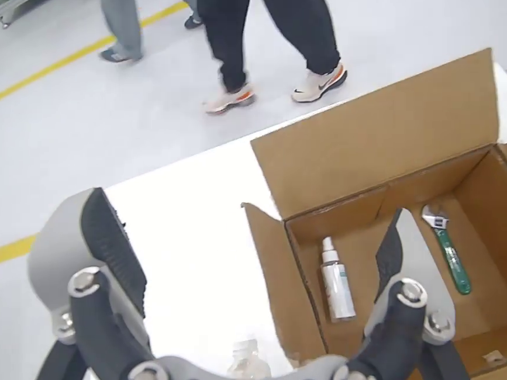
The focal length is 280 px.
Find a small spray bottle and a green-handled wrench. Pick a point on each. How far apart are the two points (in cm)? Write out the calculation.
Small spray bottle: pixel (333, 270), depth ≈ 45.2 cm
Green-handled wrench: pixel (437, 219), depth ≈ 44.8 cm
Offset in the image plane ≈ 18.9 cm
Depth offset = 45.2 - 44.8 = 0.4 cm
Distance = √(offset in the image plane² + depth offset²) = √(18.9² + 0.4²) = 18.9 cm
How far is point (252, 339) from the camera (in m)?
0.47
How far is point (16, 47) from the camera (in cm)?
215.0
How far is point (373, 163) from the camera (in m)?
0.35
